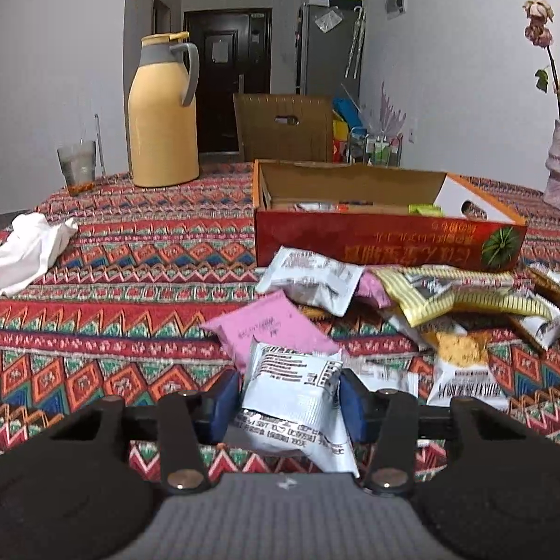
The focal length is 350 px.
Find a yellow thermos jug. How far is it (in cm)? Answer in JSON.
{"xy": [163, 91], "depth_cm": 53.5}
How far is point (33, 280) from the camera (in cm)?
33.1
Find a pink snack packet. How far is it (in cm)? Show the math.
Location: (370, 292)
Opposite edges: (358, 282), (391, 299)
Apparent span = sqrt((391 - 358)**2 + (299 - 282)**2) = 37 px
Physical span ~ 3.0 cm
Distance from the camera = focal length * physical span / apparent span = 350 * 3.0 / 37 = 28.4 cm
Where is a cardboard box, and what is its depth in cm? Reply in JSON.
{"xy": [376, 233], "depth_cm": 33.7}
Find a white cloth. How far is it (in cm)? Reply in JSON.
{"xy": [33, 246], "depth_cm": 34.1}
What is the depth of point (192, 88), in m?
0.541
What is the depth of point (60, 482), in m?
0.048
